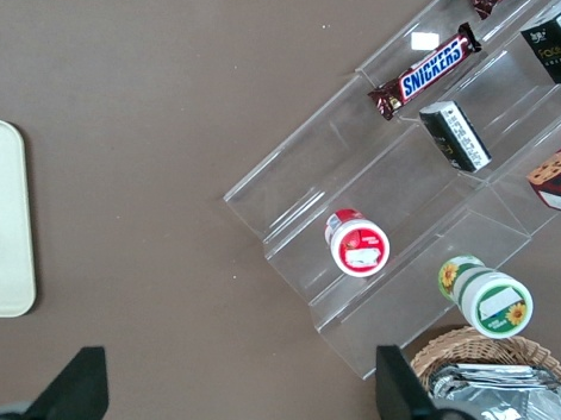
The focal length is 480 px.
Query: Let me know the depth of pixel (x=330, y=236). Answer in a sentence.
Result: From the viewpoint of this photo, pixel (x=330, y=236) is 46.7cm away.
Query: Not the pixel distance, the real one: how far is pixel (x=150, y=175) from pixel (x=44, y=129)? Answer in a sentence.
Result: Between pixel (x=150, y=175) and pixel (x=44, y=129), the distance is 14.3cm.
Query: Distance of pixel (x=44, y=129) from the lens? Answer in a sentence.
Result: The camera sees pixel (x=44, y=129) at a depth of 58.5cm.
